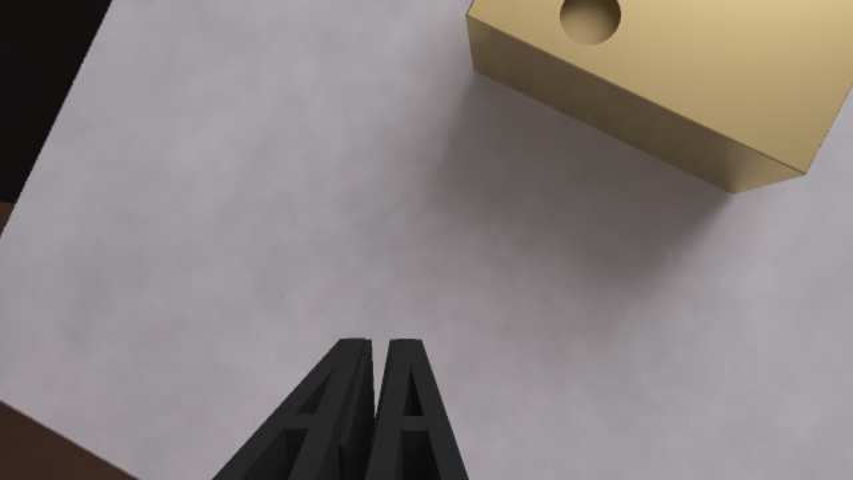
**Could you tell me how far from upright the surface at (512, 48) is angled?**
approximately 0 deg

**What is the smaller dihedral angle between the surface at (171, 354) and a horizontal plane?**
approximately 0 deg

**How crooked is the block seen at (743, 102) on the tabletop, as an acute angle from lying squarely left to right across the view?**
approximately 27 deg

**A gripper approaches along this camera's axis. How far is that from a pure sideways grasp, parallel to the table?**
approximately 83 deg

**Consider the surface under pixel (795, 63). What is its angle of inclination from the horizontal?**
approximately 0 deg

